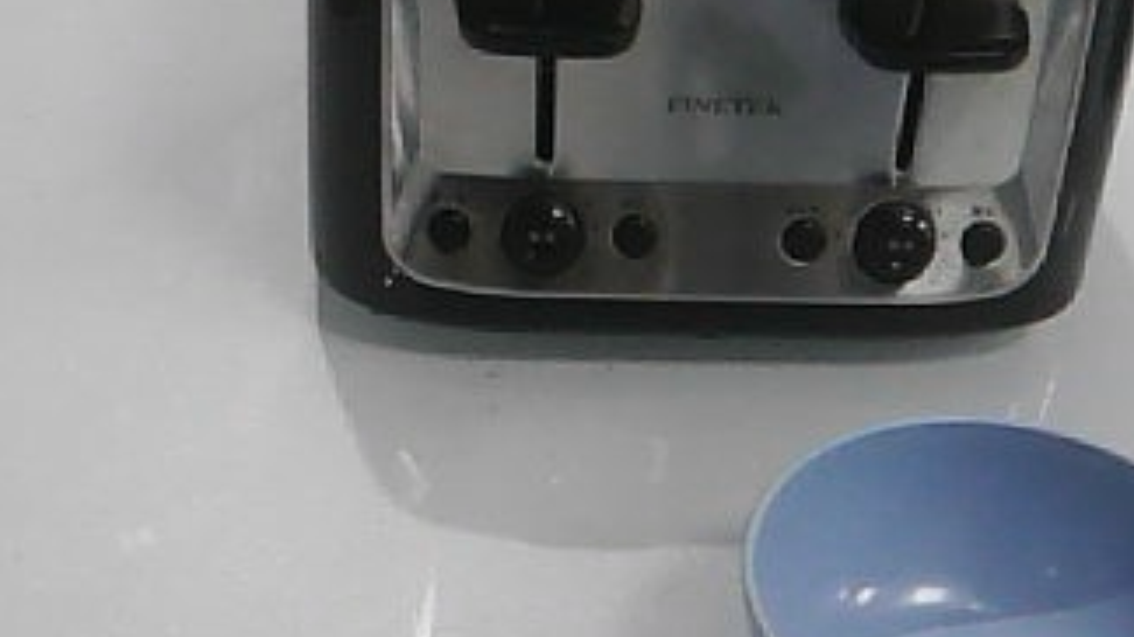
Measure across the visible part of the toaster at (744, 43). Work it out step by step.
Real span: about 25.3 cm
Edges: (313, 43), (1128, 43)
Apparent span = 1128 - 313 = 815 px
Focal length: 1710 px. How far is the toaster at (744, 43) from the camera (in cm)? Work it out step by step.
Distance from the camera = focal length * real span / apparent span = 1710 * 25.3 / 815 = 53.1 cm
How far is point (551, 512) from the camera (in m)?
0.528
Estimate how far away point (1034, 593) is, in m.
0.489
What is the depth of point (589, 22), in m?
0.501
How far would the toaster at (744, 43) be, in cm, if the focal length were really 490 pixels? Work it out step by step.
Distance from the camera = focal length * real span / apparent span = 490 * 25.3 / 815 = 15.2 cm
